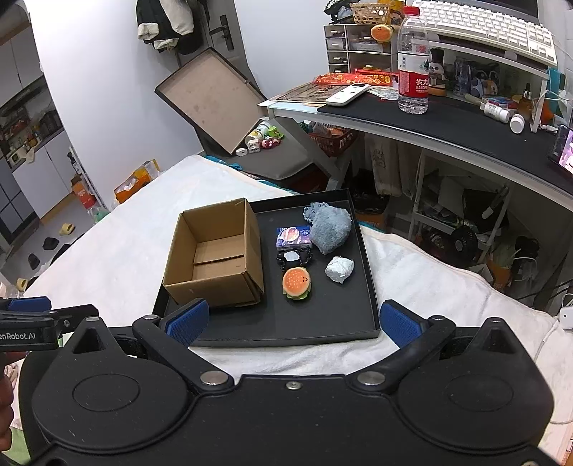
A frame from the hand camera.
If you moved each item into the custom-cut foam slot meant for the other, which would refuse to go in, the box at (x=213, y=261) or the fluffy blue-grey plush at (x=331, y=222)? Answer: The box
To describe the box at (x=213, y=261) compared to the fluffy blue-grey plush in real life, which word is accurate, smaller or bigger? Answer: Bigger
